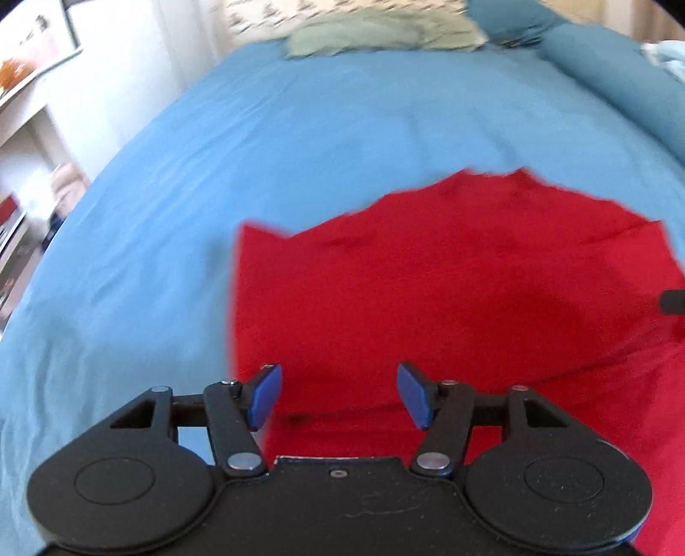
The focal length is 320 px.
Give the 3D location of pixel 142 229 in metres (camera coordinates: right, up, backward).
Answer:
(-0.240, 0.085, -0.327)

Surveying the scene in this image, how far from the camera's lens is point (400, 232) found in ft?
0.86

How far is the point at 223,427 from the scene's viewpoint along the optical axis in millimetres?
74

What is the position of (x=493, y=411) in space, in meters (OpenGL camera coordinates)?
(0.049, -0.036, -0.090)

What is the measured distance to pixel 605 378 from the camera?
0.519 feet

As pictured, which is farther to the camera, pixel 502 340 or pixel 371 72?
pixel 371 72

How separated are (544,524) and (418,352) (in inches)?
5.81

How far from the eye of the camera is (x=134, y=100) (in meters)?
0.67

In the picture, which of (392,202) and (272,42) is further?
(272,42)

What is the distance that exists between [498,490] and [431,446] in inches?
0.81

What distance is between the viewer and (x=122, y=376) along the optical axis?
219 millimetres

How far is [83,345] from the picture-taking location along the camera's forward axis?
0.24 meters

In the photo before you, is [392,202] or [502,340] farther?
[392,202]

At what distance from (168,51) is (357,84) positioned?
2.787ft

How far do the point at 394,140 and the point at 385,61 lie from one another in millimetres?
474

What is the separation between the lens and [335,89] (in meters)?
0.52

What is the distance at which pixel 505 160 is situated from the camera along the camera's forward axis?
32.9 centimetres
